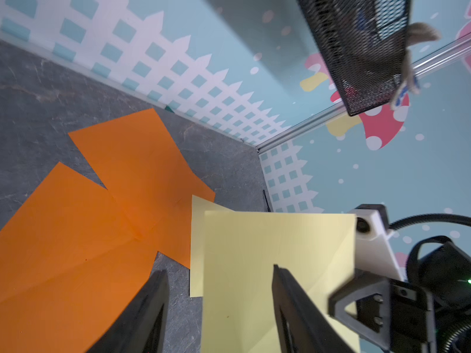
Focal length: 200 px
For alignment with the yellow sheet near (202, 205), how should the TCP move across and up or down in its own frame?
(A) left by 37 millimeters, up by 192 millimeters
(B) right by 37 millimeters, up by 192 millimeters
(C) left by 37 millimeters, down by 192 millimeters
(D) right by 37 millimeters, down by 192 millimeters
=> (C) left by 37 millimeters, down by 192 millimeters
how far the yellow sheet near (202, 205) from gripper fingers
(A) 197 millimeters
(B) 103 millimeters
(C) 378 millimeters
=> (C) 378 millimeters
